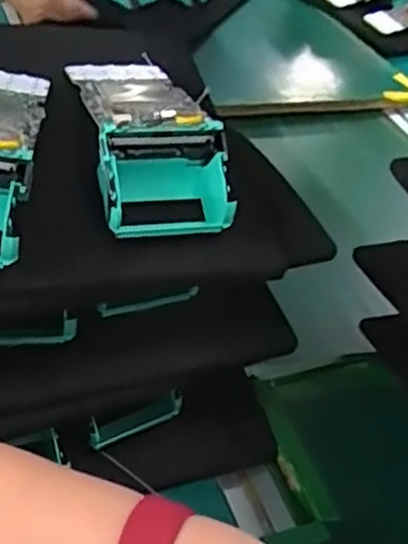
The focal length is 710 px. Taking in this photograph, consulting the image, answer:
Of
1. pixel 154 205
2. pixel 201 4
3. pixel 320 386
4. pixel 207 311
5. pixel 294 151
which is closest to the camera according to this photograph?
pixel 154 205

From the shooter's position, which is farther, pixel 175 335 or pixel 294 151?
pixel 294 151

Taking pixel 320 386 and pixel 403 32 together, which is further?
pixel 403 32

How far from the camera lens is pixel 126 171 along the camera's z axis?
0.404m

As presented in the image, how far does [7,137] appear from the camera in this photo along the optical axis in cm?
38.0

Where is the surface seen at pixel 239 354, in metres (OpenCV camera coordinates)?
(0.023, 0.055, 0.470)

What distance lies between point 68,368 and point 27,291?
73 millimetres

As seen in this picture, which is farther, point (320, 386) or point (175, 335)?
point (320, 386)

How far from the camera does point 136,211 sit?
409 millimetres

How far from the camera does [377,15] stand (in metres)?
1.193

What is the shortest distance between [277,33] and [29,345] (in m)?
0.923

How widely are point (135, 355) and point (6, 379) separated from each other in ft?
0.267

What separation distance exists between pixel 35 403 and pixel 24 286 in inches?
3.19

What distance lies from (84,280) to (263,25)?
91.9 centimetres

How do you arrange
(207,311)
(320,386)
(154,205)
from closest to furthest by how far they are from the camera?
(154,205) → (207,311) → (320,386)

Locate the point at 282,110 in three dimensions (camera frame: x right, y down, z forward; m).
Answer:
(0.098, -0.205, 0.945)

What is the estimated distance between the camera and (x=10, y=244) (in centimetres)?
35.3

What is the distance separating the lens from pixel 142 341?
451mm

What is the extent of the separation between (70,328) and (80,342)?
0.015 metres

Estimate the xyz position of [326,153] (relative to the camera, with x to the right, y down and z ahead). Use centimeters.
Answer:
(15.5, -15.0, 94.7)

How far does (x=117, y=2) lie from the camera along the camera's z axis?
103.0 cm

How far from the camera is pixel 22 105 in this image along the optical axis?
0.431m

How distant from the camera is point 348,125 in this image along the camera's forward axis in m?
0.949
